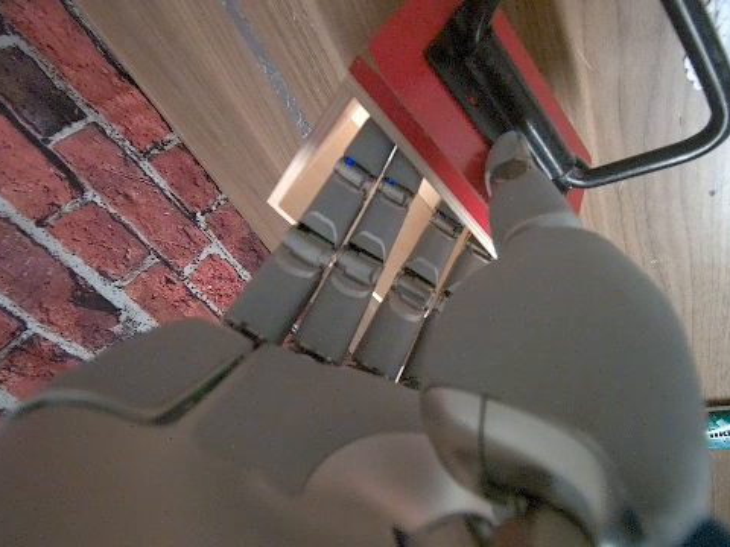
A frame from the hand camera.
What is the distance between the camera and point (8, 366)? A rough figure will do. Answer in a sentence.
From the viewpoint of this photo, point (8, 366) is 0.43 meters away.
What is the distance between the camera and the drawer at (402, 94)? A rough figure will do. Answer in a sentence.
From the viewpoint of this photo, the drawer at (402, 94) is 0.11 meters away.
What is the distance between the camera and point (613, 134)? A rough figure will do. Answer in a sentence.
From the viewpoint of this photo, point (613, 134) is 0.20 meters away.
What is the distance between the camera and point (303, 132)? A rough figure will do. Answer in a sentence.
From the viewpoint of this photo, point (303, 132) is 0.38 meters away.
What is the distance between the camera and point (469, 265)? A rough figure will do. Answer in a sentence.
From the viewpoint of this photo, point (469, 265) is 0.13 meters away.
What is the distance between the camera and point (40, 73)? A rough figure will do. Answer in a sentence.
From the viewpoint of this photo, point (40, 73) is 0.45 meters away.
